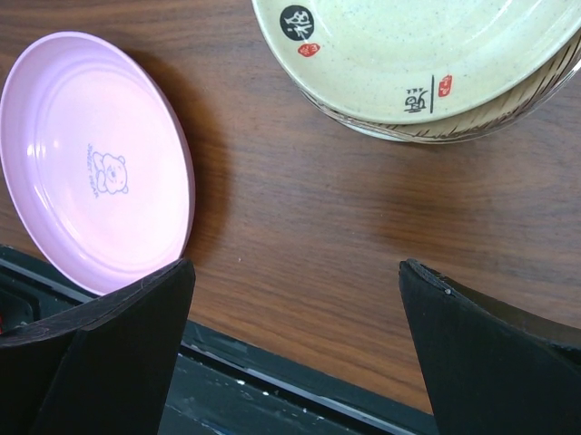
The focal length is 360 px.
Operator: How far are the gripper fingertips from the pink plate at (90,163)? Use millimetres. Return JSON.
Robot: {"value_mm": 235}
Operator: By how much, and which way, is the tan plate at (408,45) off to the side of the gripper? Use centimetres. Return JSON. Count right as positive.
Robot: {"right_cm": 5}
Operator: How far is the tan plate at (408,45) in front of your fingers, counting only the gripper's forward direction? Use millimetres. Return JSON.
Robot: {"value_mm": 92}
